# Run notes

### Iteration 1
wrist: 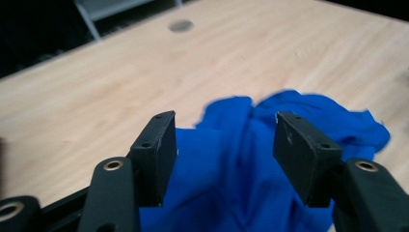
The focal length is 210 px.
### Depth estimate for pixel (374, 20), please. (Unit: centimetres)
Close to 34.3 cm.


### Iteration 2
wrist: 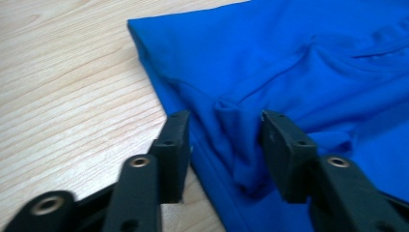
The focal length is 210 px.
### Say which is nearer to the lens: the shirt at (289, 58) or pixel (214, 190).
Pretty sure it's pixel (214, 190).

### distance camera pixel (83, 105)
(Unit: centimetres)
Its depth is about 13.6 cm.

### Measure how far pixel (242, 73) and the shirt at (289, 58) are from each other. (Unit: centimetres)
I'd say 3.6 cm.

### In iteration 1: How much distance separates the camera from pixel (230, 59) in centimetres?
Depth: 32.5 cm.

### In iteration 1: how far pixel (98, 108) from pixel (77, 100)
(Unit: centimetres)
Estimated: 4.6 cm.


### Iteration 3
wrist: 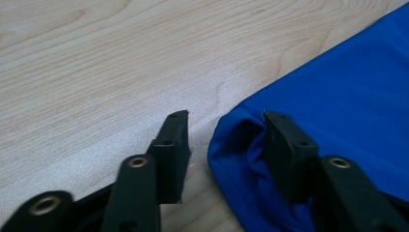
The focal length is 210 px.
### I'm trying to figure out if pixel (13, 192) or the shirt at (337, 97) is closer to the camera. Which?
Pixel (13, 192) is in front.

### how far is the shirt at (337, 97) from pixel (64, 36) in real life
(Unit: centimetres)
~17.1 cm

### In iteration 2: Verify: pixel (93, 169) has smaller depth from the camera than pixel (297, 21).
yes

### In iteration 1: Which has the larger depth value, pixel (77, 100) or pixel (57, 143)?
Pixel (77, 100), I'd say.

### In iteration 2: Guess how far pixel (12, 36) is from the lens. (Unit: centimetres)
Maybe 18.0 cm.

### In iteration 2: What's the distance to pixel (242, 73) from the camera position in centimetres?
The camera is 13.4 cm from pixel (242, 73).

